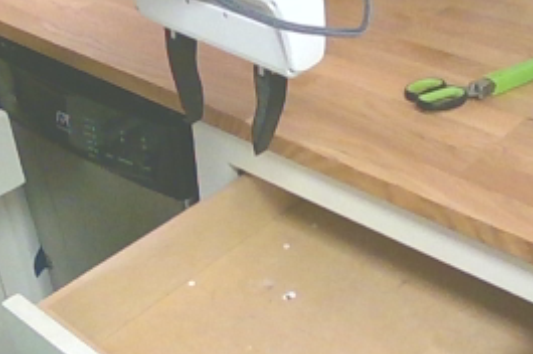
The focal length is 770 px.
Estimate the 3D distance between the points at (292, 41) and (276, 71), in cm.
5.4
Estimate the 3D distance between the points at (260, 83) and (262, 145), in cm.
6.4
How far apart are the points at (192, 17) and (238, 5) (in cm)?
5.9
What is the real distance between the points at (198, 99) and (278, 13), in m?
0.181
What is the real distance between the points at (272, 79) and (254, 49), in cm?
3.2
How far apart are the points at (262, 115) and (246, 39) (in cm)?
7.3
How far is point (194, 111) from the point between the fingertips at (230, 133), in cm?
4.2
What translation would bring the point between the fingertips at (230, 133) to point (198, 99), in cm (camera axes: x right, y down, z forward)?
-3.1, -3.3, 0.8
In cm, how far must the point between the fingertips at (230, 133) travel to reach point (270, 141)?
5.0
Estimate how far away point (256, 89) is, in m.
0.658
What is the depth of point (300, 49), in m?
0.597
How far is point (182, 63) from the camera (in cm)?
71.2
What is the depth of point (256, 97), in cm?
66.3
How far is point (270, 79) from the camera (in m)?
0.642
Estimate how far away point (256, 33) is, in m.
0.617
